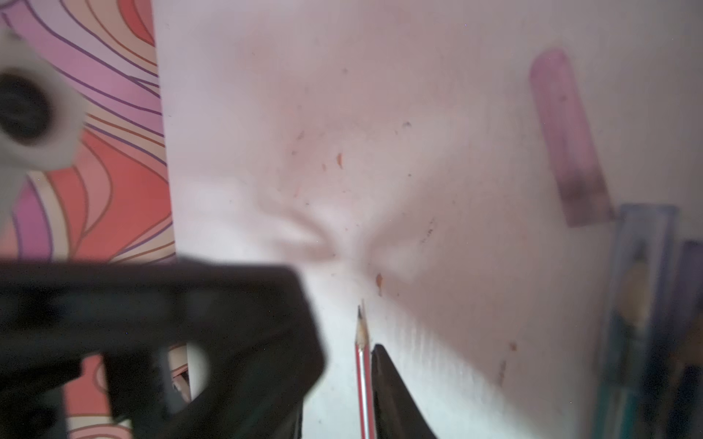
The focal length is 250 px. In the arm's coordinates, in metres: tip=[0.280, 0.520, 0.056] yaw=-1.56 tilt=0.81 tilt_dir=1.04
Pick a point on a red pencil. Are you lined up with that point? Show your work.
Red pencil: at (362, 331)
Going straight down, the gripper lands at: (390, 325)
Offset right in the image ≈ -0.017 m
Offset up in the image ≈ -0.009 m
Image right, in the arm's axes = (cos(yaw), sin(yaw)) = (cos(-1.56), sin(-1.56)) = (0.011, -1.000)
Image up, in the arm's axes = (-sin(yaw), cos(yaw)) = (1.000, 0.011)
Move = offset right * image right + offset up * image up = -0.017 * (0.011, -1.000) + (-0.009) * (1.000, 0.011) = (-0.009, 0.017) m
Target = tip + move = (0.280, 0.520) + (-0.009, 0.017) = (0.271, 0.537) m
Distance to move = sqrt((-0.009)^2 + 0.017^2) = 0.019 m
Lined up (within 0.02 m)? 0.019 < 0.02, so yes
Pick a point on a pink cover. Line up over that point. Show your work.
Pink cover: at (575, 163)
Going straight down, the gripper lands at: (390, 325)
Offset right in the image ≈ 0.063 m
Offset up in the image ≈ 0.068 m
Image right, in the arm's axes = (cos(yaw), sin(yaw)) = (cos(-1.56), sin(-1.56)) = (0.011, -1.000)
Image up, in the arm's axes = (-sin(yaw), cos(yaw)) = (1.000, 0.011)
Move = offset right * image right + offset up * image up = 0.063 * (0.011, -1.000) + 0.068 * (1.000, 0.011) = (0.069, -0.062) m
Target = tip + move = (0.280, 0.520) + (0.069, -0.062) = (0.349, 0.458) m
Distance to move = sqrt(0.069^2 + (-0.062)^2) = 0.093 m
Already lined up (within 0.02 m)? 0.093 >= 0.02, so no
